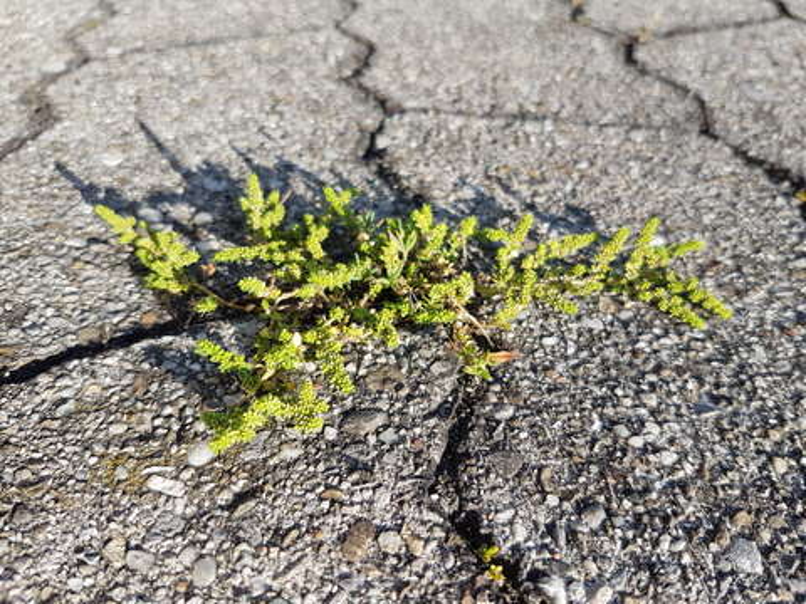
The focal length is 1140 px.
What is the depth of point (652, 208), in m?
0.401
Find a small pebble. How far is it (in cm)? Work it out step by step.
Pixel: (363, 421)
Opposite edges: (341, 428), (388, 416)
Span in the image = √((388 - 341)² + (428 - 416)²) = 49 px
Real span ≈ 1.4 cm
Depth = focal length · real span / span in the image = 1140 · 1.4 / 49 = 32.6 cm
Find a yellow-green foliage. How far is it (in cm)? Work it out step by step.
Pixel: (388, 292)
Opposite edges: (151, 287), (721, 302)
Span in the image = √((721 - 151)² + (302 - 287)²) = 570 px
Real span ≈ 17.5 cm
Depth = focal length · real span / span in the image = 1140 · 17.5 / 570 = 35.0 cm
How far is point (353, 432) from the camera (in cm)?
31.7
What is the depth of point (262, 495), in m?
0.302
